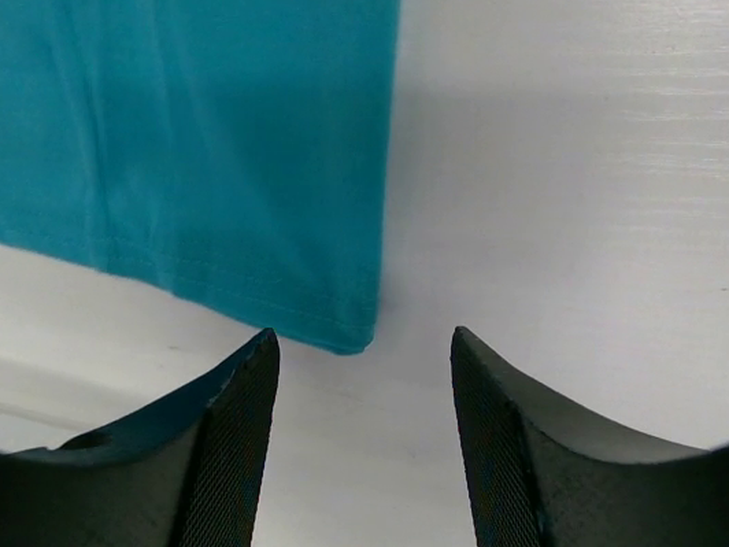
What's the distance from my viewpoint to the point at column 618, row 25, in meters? 0.119 meters.
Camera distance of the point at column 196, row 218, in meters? 0.177 meters.
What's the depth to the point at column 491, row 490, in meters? 0.105 meters.
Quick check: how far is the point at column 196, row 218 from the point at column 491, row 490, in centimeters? 12.4 centimeters.
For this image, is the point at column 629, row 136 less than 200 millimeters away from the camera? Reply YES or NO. YES.
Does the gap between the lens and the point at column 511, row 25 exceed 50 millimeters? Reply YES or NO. YES.
